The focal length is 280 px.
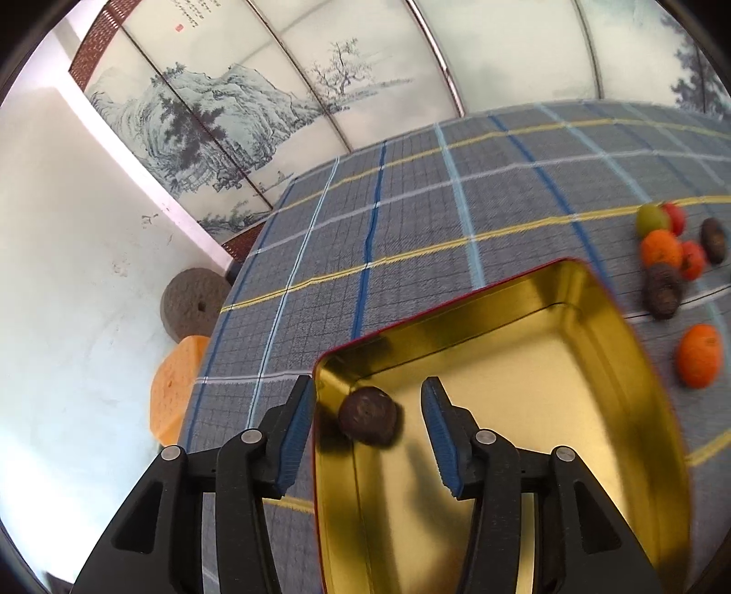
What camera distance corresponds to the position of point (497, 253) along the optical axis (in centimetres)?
19.4

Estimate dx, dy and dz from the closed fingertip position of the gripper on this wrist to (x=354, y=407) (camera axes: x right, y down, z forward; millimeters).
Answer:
(-6, 19, 16)

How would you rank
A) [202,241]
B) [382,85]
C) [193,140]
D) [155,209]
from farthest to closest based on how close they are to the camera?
[202,241], [155,209], [193,140], [382,85]

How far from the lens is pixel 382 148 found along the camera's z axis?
1.226 ft

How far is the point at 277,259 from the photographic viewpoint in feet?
1.03

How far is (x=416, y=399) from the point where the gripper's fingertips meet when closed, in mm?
48

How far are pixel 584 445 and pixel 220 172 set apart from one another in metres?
1.47

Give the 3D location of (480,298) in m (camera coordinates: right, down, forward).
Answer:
(0.062, -0.006, 0.144)

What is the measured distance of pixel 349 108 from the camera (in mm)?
811

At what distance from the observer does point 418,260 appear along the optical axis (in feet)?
0.73

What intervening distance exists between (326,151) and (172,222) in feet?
3.33

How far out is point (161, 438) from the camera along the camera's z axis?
0.58m

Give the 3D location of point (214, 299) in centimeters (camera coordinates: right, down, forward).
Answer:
(-86.3, -5.6, 143.0)

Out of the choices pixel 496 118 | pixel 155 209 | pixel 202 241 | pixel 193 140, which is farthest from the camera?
pixel 202 241

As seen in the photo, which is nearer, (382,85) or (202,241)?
(382,85)

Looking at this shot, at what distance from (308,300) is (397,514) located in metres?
0.19

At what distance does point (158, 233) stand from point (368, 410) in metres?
1.65

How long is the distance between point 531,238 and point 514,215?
1.20 inches

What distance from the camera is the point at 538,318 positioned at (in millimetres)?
152

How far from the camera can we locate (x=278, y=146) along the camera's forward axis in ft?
3.28

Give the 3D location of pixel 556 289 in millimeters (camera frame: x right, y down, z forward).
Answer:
(113, -12, 140)

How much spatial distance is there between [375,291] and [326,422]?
0.11 metres

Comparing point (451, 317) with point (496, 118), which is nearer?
point (451, 317)

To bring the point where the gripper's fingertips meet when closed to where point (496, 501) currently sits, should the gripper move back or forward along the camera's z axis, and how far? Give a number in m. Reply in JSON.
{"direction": "back", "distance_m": 0.081}

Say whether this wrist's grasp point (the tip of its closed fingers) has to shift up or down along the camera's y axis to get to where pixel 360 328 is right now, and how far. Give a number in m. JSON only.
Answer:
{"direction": "up", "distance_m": 0.021}

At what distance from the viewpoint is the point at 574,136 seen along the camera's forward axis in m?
0.23

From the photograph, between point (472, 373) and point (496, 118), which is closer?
point (472, 373)
